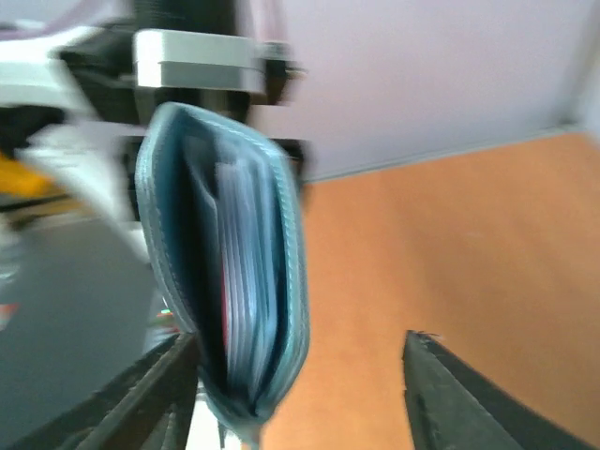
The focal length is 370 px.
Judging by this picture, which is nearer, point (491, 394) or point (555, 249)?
point (491, 394)

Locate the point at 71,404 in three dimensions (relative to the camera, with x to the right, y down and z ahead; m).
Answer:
(-0.310, 0.251, 0.501)

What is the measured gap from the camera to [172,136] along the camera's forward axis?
10.0 centimetres

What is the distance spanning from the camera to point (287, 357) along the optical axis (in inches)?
3.61

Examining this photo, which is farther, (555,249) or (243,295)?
(555,249)

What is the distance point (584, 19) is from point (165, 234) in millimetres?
873

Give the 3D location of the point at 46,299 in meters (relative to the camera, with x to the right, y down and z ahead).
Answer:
(-0.438, 0.135, 0.636)

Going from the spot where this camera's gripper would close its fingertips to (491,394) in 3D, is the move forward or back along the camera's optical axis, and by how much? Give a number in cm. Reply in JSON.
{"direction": "back", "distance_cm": 3.3}

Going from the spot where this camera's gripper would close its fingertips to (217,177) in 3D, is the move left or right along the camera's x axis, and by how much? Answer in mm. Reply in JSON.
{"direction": "left", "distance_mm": 22}

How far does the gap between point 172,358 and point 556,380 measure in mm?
512

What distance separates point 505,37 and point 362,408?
68.4 cm

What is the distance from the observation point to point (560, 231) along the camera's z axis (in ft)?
1.88

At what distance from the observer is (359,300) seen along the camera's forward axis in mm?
547

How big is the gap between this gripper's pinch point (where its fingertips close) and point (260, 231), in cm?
3.3

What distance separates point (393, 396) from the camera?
44.9cm

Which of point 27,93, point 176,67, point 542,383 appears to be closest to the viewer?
point 176,67

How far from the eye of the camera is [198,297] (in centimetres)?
9.8

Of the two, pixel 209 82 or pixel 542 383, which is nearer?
pixel 209 82

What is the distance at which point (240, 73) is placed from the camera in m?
0.14

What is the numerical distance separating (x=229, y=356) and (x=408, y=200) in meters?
0.62

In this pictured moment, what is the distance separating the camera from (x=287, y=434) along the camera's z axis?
439 mm

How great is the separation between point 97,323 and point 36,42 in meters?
0.44

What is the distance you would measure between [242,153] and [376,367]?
1.460 feet

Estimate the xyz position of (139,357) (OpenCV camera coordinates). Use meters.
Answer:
(-0.231, 0.198, 0.535)

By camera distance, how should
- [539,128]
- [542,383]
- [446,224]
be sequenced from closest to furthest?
1. [542,383]
2. [446,224]
3. [539,128]

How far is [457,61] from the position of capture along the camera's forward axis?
2.281ft

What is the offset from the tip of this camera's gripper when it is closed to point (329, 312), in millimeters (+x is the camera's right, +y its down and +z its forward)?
(46, 98, 445)
